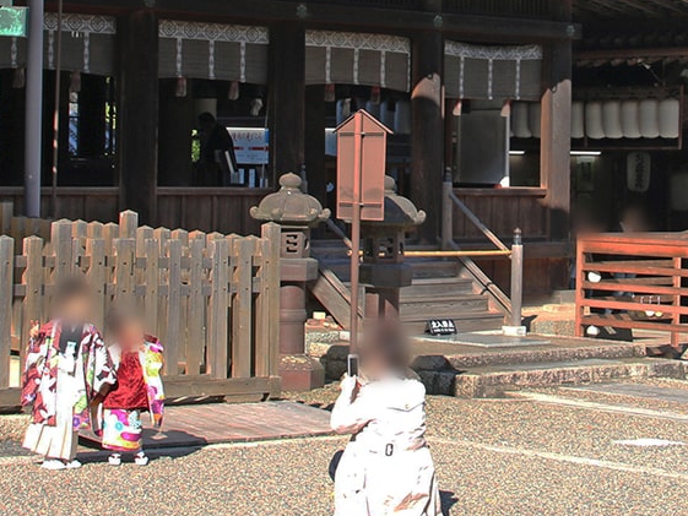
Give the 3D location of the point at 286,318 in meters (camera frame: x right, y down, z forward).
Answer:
(-0.49, 0.51, 12.10)

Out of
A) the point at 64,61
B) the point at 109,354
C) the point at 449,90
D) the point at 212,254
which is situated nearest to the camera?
the point at 109,354

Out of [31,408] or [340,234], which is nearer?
[31,408]

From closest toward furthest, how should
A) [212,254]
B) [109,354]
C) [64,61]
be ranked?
[109,354] < [212,254] < [64,61]

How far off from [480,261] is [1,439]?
9.21 meters

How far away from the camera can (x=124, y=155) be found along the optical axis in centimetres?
1519

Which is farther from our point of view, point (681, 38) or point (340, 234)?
point (681, 38)

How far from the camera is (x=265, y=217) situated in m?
12.5

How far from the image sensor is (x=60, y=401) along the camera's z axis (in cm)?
853

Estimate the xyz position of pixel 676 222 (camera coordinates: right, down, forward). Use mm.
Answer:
(5124, -549, 22090)

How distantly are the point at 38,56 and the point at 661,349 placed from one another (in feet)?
23.4

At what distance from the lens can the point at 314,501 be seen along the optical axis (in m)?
8.04

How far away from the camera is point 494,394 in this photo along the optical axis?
12.8 m

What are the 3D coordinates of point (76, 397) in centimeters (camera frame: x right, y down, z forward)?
(-160, 84, 856)

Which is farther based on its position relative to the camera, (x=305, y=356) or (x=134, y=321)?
(x=305, y=356)

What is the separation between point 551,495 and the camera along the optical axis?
836cm

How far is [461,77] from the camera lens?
17807 millimetres

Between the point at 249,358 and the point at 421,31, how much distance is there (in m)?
7.21

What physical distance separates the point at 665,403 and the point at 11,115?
27.1 feet

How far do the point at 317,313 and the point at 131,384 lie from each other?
732 centimetres

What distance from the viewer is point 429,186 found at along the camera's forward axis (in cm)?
1728

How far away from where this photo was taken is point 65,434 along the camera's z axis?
860 centimetres

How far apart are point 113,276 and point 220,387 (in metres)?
1.27
